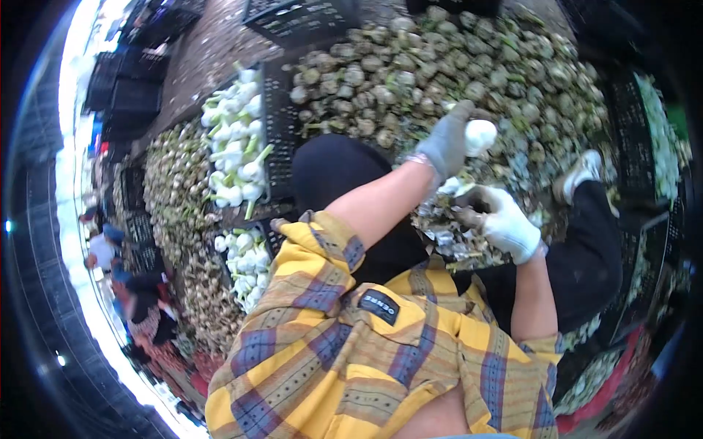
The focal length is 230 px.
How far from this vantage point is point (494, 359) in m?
0.183

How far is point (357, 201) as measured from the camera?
10.78 inches

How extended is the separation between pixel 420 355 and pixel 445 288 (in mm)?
171

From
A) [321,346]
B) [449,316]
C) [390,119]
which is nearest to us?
[321,346]

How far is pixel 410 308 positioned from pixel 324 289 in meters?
0.099

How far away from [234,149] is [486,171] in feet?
2.318

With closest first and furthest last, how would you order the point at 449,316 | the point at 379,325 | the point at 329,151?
1. the point at 379,325
2. the point at 449,316
3. the point at 329,151

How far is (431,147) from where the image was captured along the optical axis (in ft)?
0.892

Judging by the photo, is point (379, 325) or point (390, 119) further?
point (390, 119)

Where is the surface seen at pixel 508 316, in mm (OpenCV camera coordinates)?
(266, 171, 294)

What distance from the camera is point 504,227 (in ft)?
0.789

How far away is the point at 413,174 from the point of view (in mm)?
275

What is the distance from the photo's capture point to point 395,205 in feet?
0.930

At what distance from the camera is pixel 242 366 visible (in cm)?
12.7

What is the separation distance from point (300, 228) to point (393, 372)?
18.5cm

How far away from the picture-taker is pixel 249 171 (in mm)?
540

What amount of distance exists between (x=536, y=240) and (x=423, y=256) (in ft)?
0.652

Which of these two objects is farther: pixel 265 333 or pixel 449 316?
pixel 449 316

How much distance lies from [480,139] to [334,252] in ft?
0.775

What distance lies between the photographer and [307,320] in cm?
18.1

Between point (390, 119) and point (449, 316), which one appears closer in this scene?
point (449, 316)

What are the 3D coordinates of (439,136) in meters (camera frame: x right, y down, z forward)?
(0.112, -0.106, 0.268)

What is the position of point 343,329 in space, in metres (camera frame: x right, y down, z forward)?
(-0.010, 0.114, 0.208)
